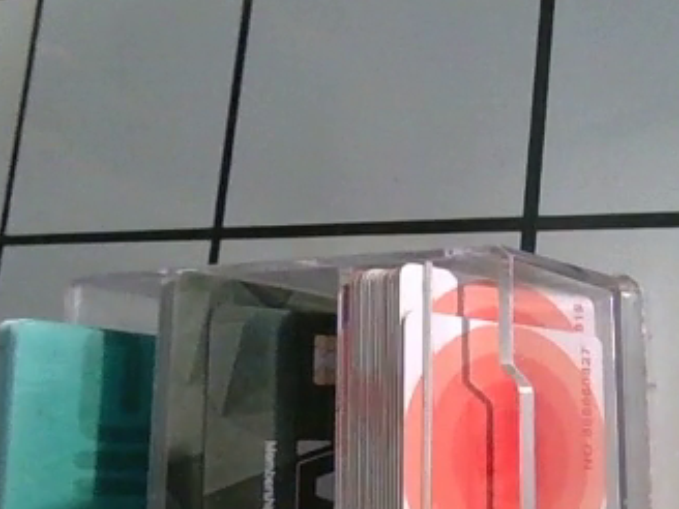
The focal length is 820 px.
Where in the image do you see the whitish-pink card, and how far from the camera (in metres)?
[499, 445], 0.156 metres

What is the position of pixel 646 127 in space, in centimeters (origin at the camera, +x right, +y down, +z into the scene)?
(7.4, -3.1, 19.7)

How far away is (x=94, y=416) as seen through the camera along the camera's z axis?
17.7 centimetres

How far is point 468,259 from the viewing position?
0.16 meters

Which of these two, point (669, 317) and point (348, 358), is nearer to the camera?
point (348, 358)

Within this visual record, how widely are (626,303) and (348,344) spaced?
6.8 cm

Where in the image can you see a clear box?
(628, 464)

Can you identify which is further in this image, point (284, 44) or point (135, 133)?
point (135, 133)

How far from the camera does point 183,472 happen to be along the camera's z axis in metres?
0.16

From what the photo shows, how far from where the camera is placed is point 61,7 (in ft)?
1.06

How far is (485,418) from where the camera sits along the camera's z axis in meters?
0.15

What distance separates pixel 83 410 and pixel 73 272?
119mm

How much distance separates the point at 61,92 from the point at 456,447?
222mm

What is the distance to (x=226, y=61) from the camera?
0.27m

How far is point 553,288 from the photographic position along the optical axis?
172 mm

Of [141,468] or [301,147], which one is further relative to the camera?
[301,147]

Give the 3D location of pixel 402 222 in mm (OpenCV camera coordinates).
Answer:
(17, -8, 225)

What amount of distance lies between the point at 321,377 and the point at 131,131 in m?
0.15

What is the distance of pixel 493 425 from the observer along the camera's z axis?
156 millimetres
